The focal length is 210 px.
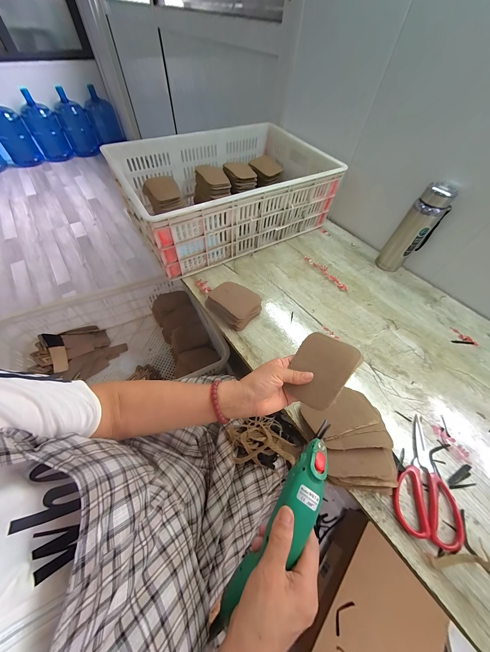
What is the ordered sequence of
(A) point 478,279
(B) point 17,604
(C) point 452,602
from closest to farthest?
(B) point 17,604
(C) point 452,602
(A) point 478,279

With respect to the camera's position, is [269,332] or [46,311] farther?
[46,311]

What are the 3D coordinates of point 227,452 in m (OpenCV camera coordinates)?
(-0.032, 0.226, 0.383)

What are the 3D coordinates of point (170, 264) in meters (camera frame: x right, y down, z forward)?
(-0.195, -0.160, 0.561)

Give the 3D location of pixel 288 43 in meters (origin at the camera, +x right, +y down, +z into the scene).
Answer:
(0.139, -0.910, 0.692)

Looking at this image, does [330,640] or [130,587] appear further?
[330,640]

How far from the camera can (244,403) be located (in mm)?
314

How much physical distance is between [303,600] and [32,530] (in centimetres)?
24.1

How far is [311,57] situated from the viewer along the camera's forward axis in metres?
0.718

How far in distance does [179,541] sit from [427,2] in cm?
105.8

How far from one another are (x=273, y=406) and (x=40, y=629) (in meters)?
0.267

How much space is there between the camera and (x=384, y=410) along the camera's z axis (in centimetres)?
44.0

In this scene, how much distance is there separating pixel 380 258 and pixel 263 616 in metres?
0.794

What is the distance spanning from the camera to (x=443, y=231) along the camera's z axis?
1.917 feet

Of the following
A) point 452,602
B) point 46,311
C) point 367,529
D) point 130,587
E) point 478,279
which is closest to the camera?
point 130,587

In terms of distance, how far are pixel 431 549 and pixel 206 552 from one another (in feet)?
1.120

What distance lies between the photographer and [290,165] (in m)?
0.834

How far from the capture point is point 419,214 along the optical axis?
0.549m

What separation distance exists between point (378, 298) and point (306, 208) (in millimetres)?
355

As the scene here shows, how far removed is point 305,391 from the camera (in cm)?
32.5

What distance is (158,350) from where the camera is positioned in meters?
0.863

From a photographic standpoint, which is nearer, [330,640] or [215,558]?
[215,558]

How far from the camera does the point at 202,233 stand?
21.37 inches
